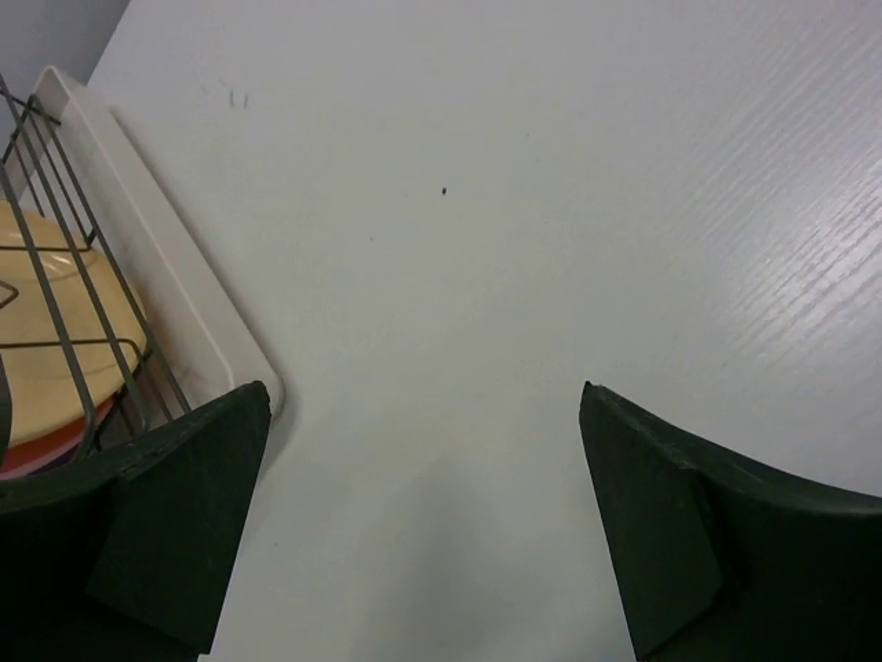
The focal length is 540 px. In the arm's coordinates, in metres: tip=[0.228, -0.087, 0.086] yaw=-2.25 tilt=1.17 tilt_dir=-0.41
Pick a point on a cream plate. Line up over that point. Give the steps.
Cream plate: at (47, 406)
Going straight down, the gripper lands at: (539, 414)
Error right in the picture ≈ -0.215 m
Error up in the picture ≈ 0.009 m
Picture right, in the arm's axes = (cos(yaw), sin(yaw)) = (cos(-2.25), sin(-2.25)) = (-0.628, -0.778)
Picture up, in the arm's axes = (-sin(yaw), cos(yaw)) = (0.778, -0.628)
Move = error right * picture right + error up * picture up = -0.215 * (-0.628, -0.778) + 0.009 * (0.778, -0.628) = (0.142, 0.162) m
Goal = tip + move = (0.228, -0.087) + (0.142, 0.162) = (0.370, 0.075) m
Distance to move = sqrt(0.142^2 + 0.162^2) = 0.215 m
Lined up before moving (within 0.02 m)? 0.215 >= 0.02, so no
